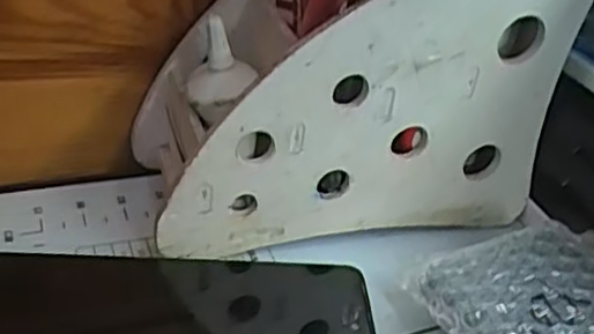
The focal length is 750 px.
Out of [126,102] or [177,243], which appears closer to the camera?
[177,243]

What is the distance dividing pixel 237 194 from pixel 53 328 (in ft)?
0.623

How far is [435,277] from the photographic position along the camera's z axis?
286 millimetres

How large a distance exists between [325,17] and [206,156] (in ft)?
0.240

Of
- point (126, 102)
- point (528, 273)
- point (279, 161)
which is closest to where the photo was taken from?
point (528, 273)

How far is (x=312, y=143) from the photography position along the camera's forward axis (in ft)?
1.052

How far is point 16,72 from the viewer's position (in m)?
0.341

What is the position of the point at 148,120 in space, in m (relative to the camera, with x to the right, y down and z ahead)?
(-0.073, -0.023, 0.365)

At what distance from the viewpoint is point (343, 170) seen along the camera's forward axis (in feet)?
1.097

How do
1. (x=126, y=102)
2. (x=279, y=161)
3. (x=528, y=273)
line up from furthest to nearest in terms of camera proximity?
1. (x=126, y=102)
2. (x=279, y=161)
3. (x=528, y=273)

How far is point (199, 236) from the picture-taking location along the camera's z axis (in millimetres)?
329

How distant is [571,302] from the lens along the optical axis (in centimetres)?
27.6

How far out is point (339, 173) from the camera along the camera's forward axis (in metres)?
0.337

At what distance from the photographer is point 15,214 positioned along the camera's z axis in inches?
13.88

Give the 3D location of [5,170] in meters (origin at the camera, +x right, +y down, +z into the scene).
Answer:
(-0.147, 0.002, 0.374)

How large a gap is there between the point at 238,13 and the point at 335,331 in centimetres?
16.8

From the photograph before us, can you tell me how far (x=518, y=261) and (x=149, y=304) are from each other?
0.789ft

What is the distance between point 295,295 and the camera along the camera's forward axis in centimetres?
36.6

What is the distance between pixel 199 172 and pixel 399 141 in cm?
9.1

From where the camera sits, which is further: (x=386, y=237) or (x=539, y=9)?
(x=386, y=237)

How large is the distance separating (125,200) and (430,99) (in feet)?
0.499

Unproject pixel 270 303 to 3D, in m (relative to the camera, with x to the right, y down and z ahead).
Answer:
(-0.013, 0.067, 0.366)

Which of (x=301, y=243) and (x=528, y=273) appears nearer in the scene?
(x=528, y=273)
